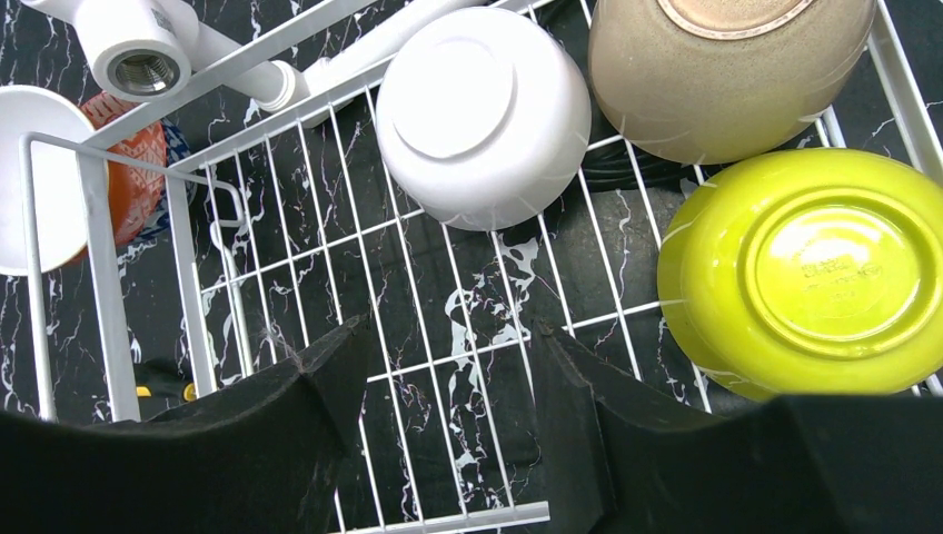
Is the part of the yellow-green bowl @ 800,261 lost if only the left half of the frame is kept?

yes

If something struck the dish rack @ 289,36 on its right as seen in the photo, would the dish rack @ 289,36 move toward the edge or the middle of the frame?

the edge

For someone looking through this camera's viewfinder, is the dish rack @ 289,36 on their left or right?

left

